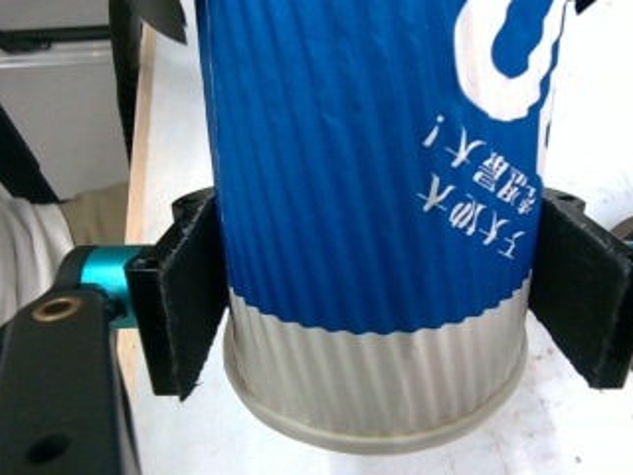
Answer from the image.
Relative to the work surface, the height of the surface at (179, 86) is 0 millimeters.
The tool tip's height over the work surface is 115 millimeters.
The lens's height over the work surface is 216 millimeters.
